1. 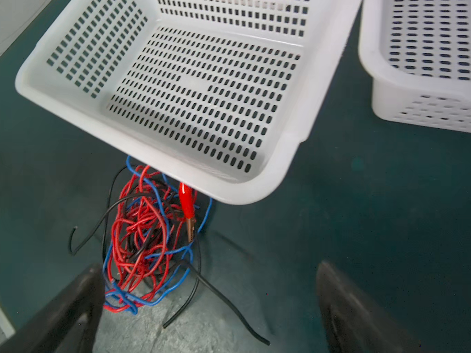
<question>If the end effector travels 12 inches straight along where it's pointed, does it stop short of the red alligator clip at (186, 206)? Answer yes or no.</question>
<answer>No.</answer>
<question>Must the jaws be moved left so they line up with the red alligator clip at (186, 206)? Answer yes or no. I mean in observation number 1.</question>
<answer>Yes.</answer>
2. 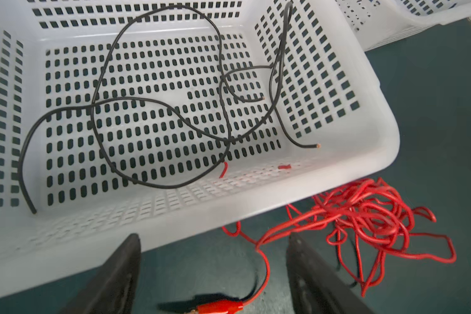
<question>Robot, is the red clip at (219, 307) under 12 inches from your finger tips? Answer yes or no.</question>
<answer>Yes.</answer>
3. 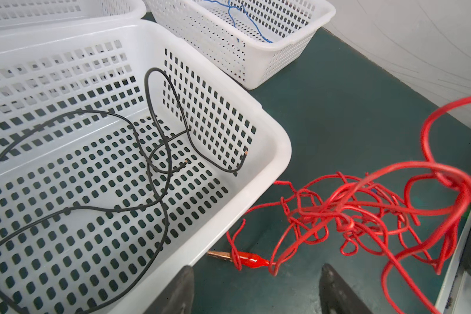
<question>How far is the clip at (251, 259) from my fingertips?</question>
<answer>~5.5 inches.</answer>
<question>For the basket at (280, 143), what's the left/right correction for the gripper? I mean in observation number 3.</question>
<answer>1.0 inches to the right.</answer>
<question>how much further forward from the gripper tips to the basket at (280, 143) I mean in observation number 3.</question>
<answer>~4.5 inches.</answer>
